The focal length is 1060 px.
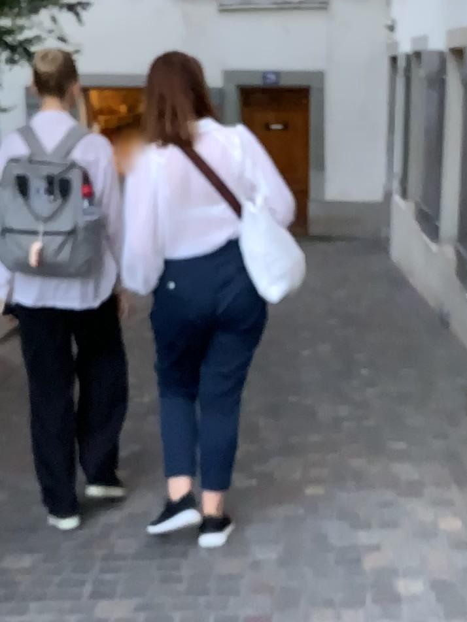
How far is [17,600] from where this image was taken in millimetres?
3343

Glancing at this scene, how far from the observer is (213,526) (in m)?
3.73

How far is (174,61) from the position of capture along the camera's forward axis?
11.5 feet

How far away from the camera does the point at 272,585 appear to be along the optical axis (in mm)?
3352

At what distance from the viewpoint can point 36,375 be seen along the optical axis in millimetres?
3902

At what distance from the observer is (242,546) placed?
369 centimetres

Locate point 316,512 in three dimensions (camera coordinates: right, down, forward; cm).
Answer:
(31, 76, 398)

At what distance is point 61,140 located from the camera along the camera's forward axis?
367 centimetres

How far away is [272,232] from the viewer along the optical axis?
3433 mm

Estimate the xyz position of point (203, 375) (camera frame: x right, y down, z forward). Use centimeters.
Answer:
(-10, 22, 365)

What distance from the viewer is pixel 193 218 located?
11.3ft
